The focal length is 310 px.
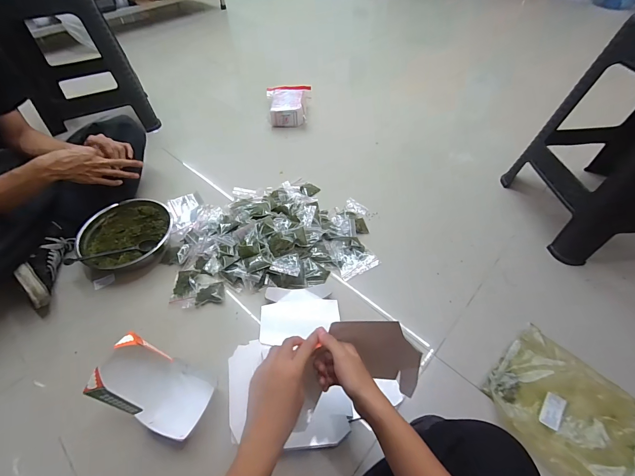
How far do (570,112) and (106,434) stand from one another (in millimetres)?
1311

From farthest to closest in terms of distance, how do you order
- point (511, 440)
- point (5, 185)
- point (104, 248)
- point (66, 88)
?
point (66, 88) > point (104, 248) > point (5, 185) > point (511, 440)

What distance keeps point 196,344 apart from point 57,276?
422mm

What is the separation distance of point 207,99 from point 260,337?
1729 mm

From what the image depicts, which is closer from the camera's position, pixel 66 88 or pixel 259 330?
pixel 259 330

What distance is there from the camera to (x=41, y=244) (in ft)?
2.512

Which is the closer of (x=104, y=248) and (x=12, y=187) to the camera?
(x=12, y=187)

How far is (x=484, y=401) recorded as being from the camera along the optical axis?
57.6 cm

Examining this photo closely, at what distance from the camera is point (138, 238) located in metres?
0.804

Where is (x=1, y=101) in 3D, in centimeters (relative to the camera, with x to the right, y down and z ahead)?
(-82.0, -35.4, 79.2)

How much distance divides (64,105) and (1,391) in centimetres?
110.6

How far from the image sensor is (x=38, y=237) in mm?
761

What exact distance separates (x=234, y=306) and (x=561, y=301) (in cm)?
91.7

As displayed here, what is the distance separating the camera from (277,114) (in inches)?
46.95

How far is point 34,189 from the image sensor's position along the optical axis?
27.37 inches

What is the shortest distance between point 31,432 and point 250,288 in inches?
19.08

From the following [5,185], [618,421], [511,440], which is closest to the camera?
[511,440]

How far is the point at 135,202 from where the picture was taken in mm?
842

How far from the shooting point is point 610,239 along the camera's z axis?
76.7 cm

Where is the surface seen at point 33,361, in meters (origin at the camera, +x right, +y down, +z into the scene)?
(-0.617, 0.269, 0.664)

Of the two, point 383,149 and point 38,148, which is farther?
point 383,149

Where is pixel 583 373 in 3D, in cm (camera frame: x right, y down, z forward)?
(50.4, 25.6, 57.8)

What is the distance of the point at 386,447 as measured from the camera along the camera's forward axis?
14.03 inches
